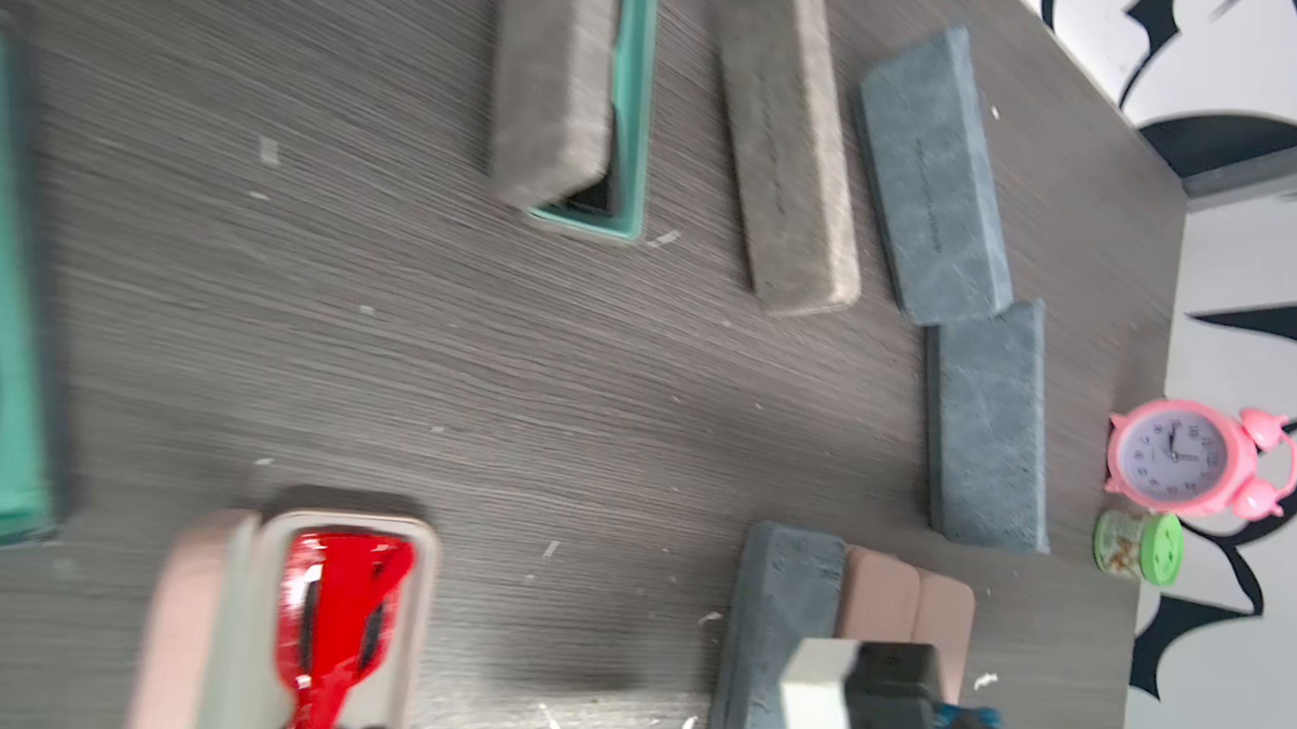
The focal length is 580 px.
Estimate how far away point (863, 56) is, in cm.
40.8
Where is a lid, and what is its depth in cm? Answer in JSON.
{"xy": [1162, 534], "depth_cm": 55.3}
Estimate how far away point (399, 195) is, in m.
0.26
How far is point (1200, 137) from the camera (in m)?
0.65
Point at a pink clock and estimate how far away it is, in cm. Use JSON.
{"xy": [1179, 451], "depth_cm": 55.8}
